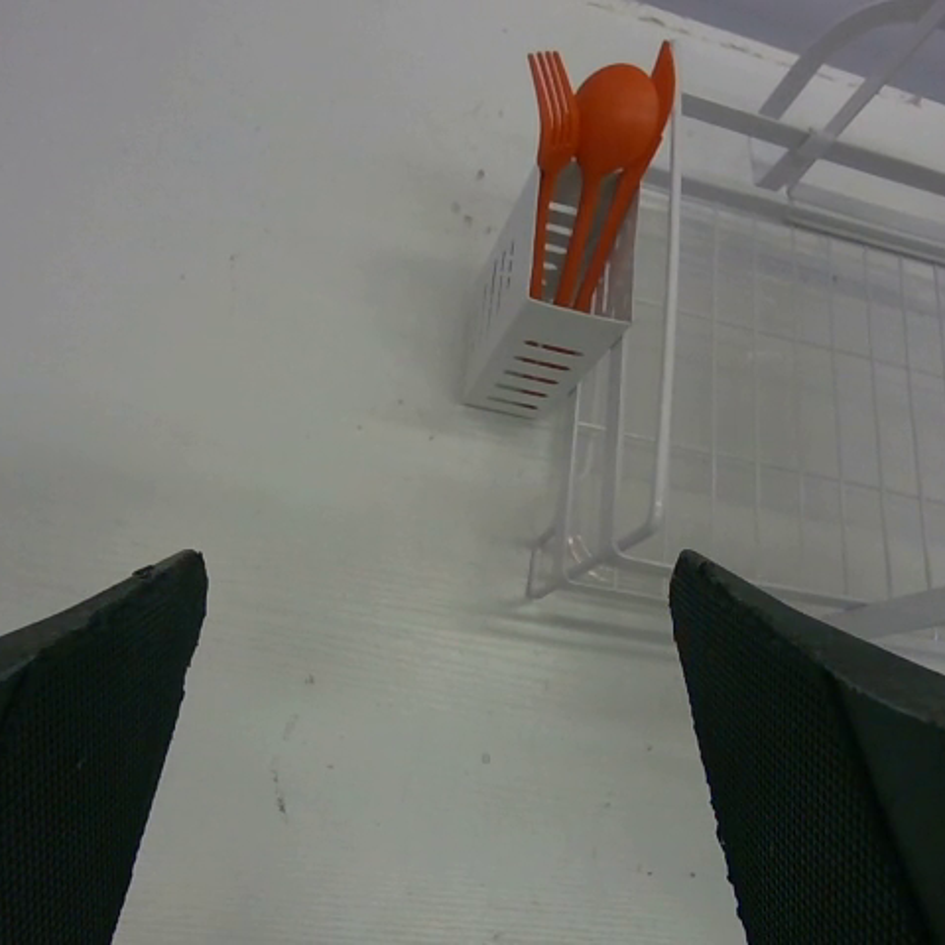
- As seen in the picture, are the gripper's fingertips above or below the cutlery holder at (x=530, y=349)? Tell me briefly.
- In the picture, the gripper's fingertips are below the cutlery holder at (x=530, y=349).
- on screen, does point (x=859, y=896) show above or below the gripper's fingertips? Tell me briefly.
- In the 2D image, point (x=859, y=896) is below the gripper's fingertips.
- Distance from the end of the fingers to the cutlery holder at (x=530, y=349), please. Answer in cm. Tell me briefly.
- The cutlery holder at (x=530, y=349) is 22.8 cm away.
